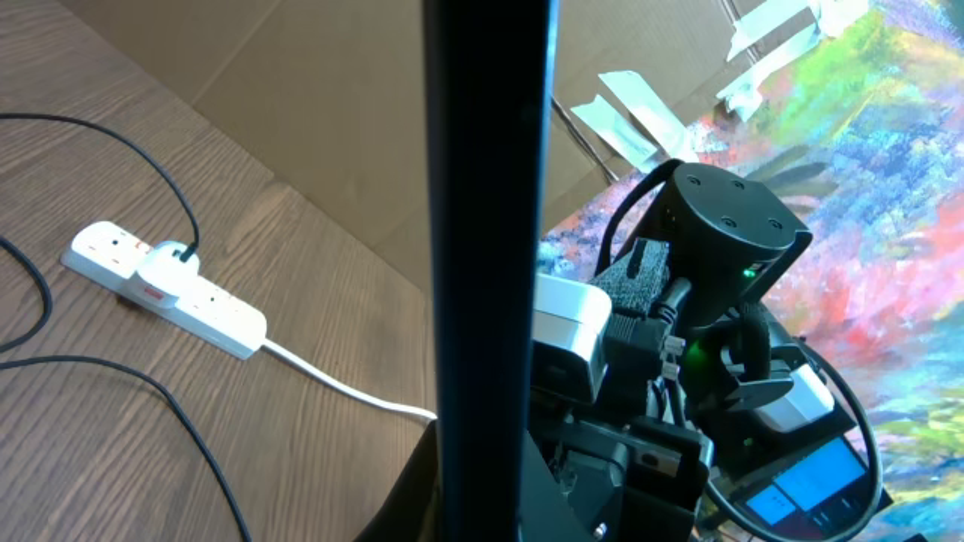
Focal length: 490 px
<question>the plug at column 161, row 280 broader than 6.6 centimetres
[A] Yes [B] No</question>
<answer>[B]</answer>
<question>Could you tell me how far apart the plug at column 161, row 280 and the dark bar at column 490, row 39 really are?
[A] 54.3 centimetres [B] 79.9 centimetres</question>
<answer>[A]</answer>
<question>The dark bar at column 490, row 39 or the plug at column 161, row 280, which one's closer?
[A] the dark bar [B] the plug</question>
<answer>[A]</answer>
